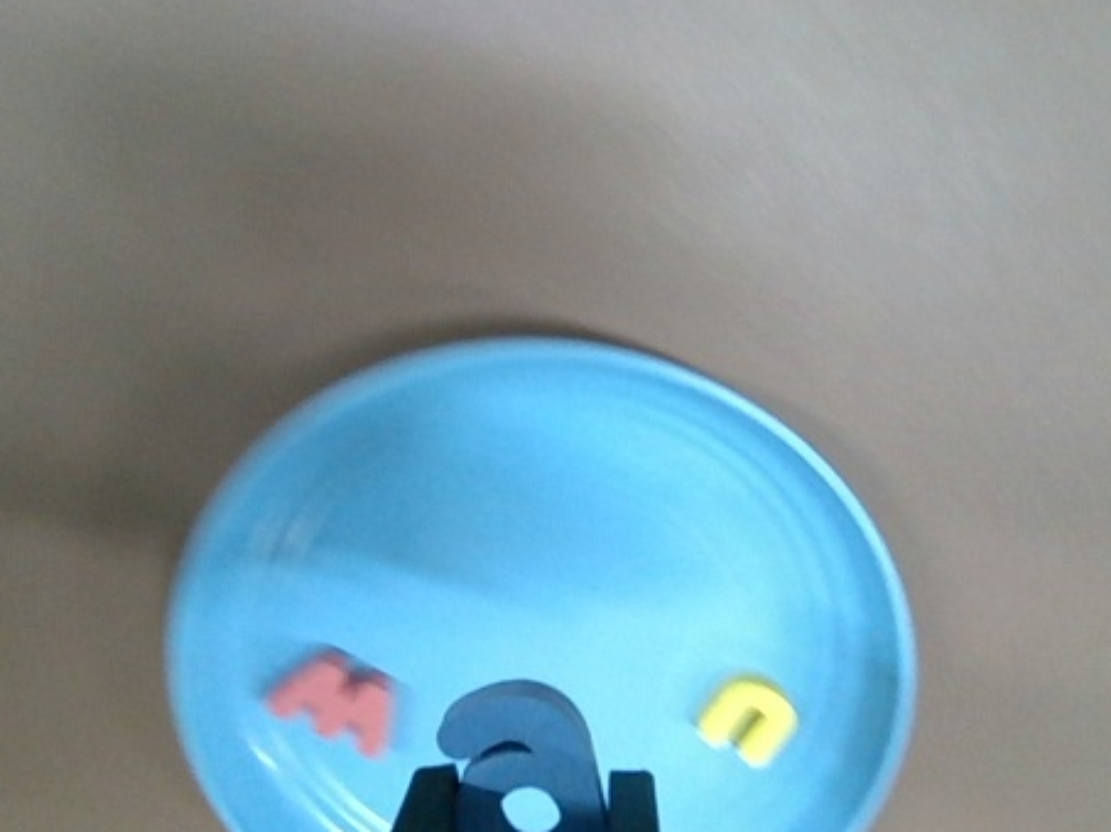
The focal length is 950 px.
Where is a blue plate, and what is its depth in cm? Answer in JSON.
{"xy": [545, 516], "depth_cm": 25.6}
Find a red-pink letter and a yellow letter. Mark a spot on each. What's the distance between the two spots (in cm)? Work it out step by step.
Red-pink letter: pixel (334, 700), depth: about 26.8 cm
Yellow letter: pixel (744, 720), depth: about 27.4 cm
Difference in the image plane: about 11.7 cm
Depth difference = 27.4 - 26.8 = 0.6 cm
Straight-line distance = sqrt(difference in the image plane^2 + depth difference^2) = sqrt(11.7^2 + 0.6^2) = 11.7 cm
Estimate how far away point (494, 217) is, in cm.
23.4
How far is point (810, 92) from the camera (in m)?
0.22
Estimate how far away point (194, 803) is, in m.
0.29
